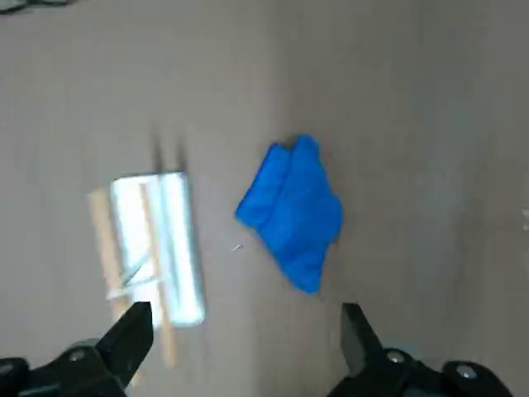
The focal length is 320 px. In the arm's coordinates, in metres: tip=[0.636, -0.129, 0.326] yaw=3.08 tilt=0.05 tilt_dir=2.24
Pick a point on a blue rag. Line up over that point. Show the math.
Blue rag: pixel (289, 204)
Going straight down, the gripper lands at: (256, 202)
Offset right in the image ≈ 0.047 m
Offset up in the image ≈ -0.003 m
Image right, in the arm's axes = (cos(yaw), sin(yaw)) = (cos(3.08), sin(3.08)) = (-0.998, 0.062)
Image up, in the arm's axes = (-sin(yaw), cos(yaw)) = (-0.062, -0.998)
Move = offset right * image right + offset up * image up = 0.047 * (-0.998, 0.062) + (-0.003) * (-0.062, -0.998) = (-0.047, 0.006) m
Target = tip + move = (0.636, -0.129) + (-0.047, 0.006) = (0.589, -0.123) m
Length of the move = sqrt((-0.047)^2 + 0.006^2) = 0.047 m
Lined up before the move (within 0.02 m)? 0.047 >= 0.02, so no
